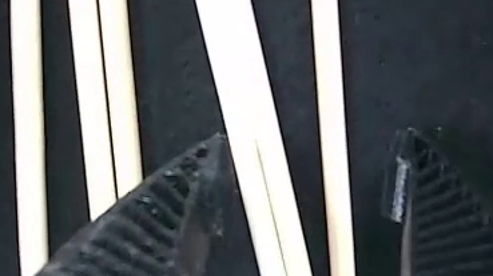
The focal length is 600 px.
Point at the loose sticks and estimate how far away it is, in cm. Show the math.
Position in the image: (225, 60)
Edge pixels: (217, 90), (268, 78)
Size in pixels = sqrt((268 - 217)^2 + (90 - 78)^2) = 52 px
Real size: about 1.2 cm
Depth = focal length * real size / size in pixels = 600 * 1.2 / 52 = 13.8 cm
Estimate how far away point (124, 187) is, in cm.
14.3
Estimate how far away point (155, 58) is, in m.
0.141
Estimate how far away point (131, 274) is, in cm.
9.3
